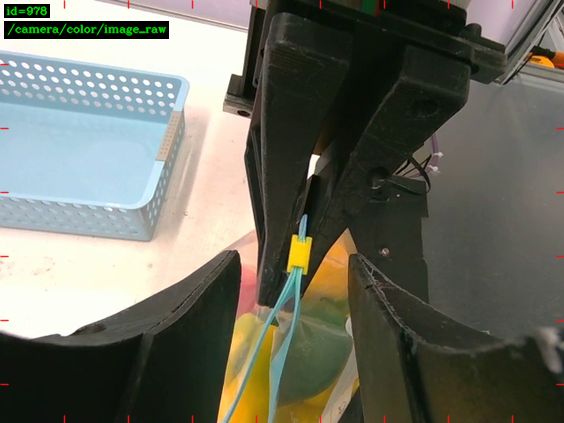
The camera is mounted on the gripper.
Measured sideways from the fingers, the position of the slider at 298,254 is 0.2 cm to the right.
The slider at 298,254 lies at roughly 14.6 cm from the camera.
